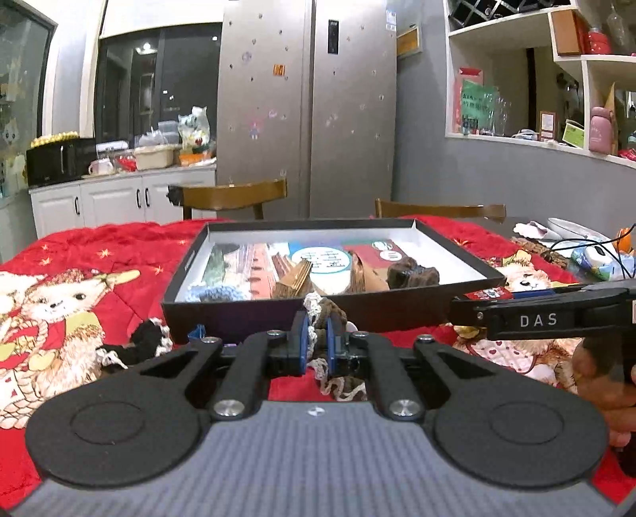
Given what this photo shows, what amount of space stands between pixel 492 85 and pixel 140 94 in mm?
2279

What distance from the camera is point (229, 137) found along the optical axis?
1.257 meters

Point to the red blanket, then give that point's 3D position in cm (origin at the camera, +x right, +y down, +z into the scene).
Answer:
(119, 246), at (-32.9, -0.6, 41.2)

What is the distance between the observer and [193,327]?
0.698 feet

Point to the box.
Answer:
(278, 318)

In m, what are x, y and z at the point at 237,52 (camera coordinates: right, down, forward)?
(-0.372, -0.917, 1.120)

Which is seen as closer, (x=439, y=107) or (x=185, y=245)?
(x=185, y=245)

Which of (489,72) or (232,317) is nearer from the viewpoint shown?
(232,317)

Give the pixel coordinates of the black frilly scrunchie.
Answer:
(147, 338)

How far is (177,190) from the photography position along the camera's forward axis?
1.022 meters

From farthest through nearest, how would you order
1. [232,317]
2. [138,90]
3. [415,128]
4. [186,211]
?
1. [138,90]
2. [415,128]
3. [186,211]
4. [232,317]

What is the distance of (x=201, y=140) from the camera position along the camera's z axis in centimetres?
169.6

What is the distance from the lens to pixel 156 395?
0.189ft

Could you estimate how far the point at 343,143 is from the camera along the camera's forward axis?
142.5cm

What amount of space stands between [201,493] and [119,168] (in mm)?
2046

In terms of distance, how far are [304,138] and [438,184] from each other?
0.680m

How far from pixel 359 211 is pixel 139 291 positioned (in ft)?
4.500

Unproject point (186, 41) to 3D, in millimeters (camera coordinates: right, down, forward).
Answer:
(-973, -1545, 1634)

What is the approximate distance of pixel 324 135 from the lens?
1.383 m

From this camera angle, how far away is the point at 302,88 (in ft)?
4.172
